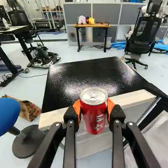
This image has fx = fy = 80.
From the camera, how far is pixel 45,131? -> About 263 millimetres.
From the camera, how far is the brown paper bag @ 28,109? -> About 1013 millimetres.
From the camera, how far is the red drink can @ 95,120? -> About 167 millimetres.
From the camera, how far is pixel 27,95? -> About 1471 millimetres.
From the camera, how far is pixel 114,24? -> About 2613 millimetres.
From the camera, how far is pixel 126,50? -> About 1807 millimetres.
